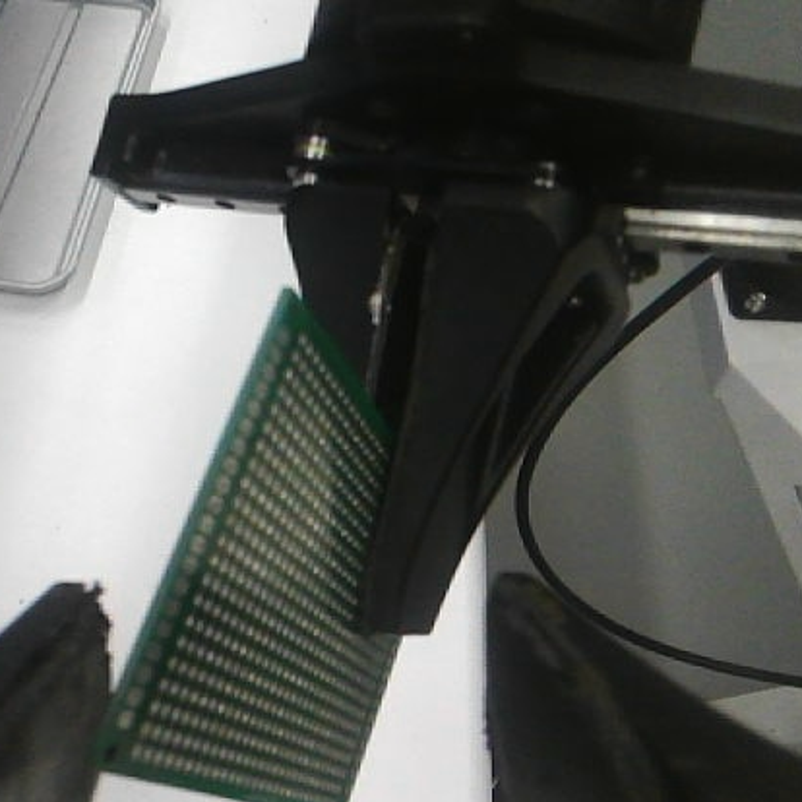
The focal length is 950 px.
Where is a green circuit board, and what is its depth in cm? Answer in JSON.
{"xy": [250, 688], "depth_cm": 13.1}
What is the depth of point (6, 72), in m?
0.510
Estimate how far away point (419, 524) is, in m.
0.148
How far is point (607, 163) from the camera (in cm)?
14.3
